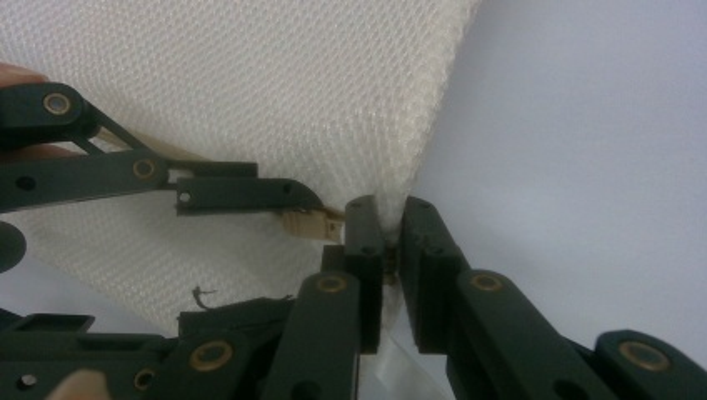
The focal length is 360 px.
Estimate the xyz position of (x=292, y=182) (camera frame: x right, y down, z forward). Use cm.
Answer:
(-1.9, -0.5, 11.3)

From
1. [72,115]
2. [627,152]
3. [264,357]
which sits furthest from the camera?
[627,152]

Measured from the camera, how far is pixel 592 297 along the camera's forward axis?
0.510ft

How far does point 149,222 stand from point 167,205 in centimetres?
1.2

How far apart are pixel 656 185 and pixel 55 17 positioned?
27.8 centimetres

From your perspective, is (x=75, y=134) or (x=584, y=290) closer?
(x=75, y=134)

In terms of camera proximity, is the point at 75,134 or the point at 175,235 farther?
the point at 175,235

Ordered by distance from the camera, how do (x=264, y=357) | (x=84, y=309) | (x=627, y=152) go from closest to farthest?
(x=264, y=357)
(x=627, y=152)
(x=84, y=309)

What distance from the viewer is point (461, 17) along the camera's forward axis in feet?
0.316

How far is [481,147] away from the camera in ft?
0.508

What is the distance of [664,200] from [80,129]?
209 millimetres

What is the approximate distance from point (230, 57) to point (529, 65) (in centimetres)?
12.0

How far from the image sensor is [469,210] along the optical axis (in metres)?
0.159

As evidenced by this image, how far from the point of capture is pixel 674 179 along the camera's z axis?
5.64 inches

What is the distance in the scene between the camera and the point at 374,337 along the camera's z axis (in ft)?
0.260

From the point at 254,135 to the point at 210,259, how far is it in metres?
0.056

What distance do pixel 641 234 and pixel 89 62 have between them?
9.83 inches

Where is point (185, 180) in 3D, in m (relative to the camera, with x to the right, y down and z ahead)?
(-0.045, -0.005, 0.097)

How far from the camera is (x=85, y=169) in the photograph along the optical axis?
0.096m

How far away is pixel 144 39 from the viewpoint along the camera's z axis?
0.501ft

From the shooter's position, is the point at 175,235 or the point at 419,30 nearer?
the point at 419,30

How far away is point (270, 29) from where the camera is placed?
138 mm

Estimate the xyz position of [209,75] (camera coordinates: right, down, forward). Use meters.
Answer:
(-0.057, -0.049, 0.143)
